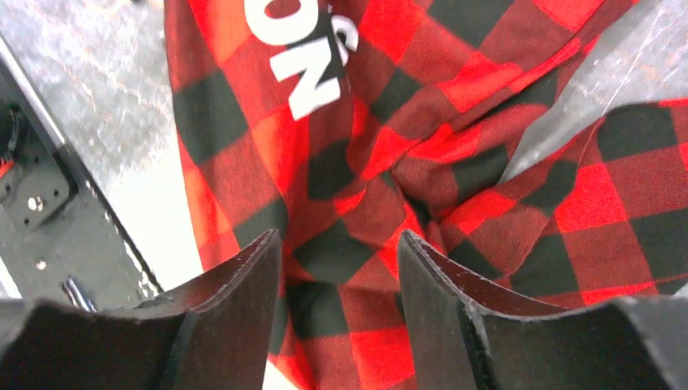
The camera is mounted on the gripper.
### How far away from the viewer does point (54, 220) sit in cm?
31.6cm

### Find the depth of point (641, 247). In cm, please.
20.9cm

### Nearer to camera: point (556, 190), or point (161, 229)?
Point (556, 190)

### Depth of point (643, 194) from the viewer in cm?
21.1cm

